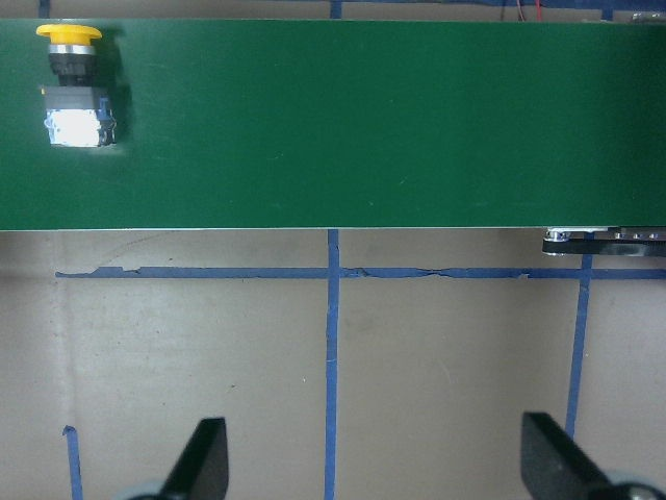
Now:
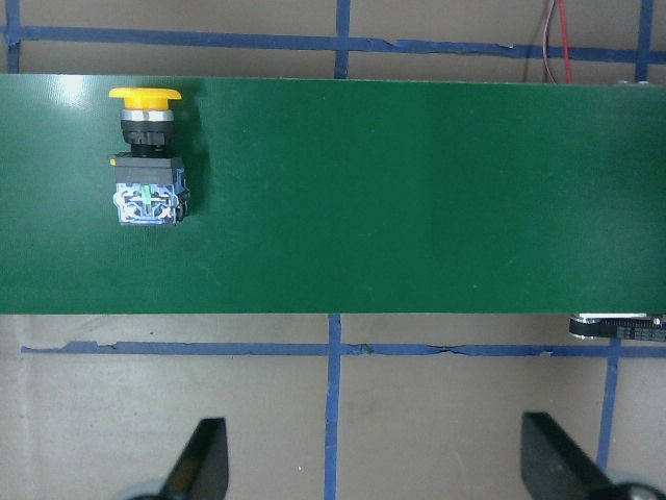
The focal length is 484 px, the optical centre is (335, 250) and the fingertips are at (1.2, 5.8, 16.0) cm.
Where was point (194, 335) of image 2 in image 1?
[208, 261]
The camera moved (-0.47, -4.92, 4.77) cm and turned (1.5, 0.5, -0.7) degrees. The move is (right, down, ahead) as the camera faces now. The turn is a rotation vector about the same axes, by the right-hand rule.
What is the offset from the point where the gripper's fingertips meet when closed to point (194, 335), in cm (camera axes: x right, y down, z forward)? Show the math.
Match in image 1: (208, 261)
Lens distortion: small
Corrected for the turn = (208, 261) rotated by (-1.5, -0.5, 0.7) degrees = (203, 272)
Disparity in y = 272 - 335 = -63 px
Pixels from centre = 272 - 250 = 22 px
Depth = (focal length × move down - pixels from centre × move ahead) / disparity = (484 × (-4.92) - 22 × 4.77) / (-63) = (-2381.28 - 104.94) / (-63) = -2486.22 / (-63) = 39.5 cm
Right of the camera = (x - centre x) × depth / focal length = (194 - 335) × 39.5 / 484 = -11.5 cm
Down from the camera = (y - centre y) × depth / focal length = (335 - 250) × 39.5 / 484 = 6.9 cm
From the fingertips = (right, down, depth) - fingertips = (-11.5, 6.9, 39.5) - (1.2, 5.8, 16.0) = (-12.7, 1.1, 23.5) cm
Between the fingers? no
